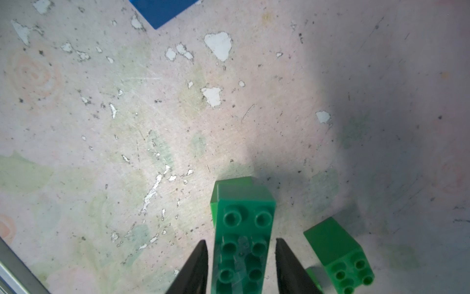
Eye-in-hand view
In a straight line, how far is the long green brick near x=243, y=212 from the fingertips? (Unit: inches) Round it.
1 inch
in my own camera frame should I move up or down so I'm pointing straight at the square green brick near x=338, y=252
down
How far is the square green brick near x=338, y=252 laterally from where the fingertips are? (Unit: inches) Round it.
right: 3 inches
